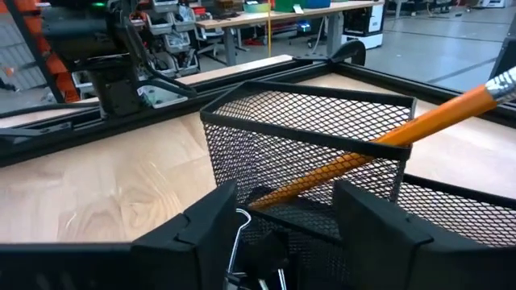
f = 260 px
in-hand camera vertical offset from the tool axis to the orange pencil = up by 4.4 centimetres
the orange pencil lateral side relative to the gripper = right
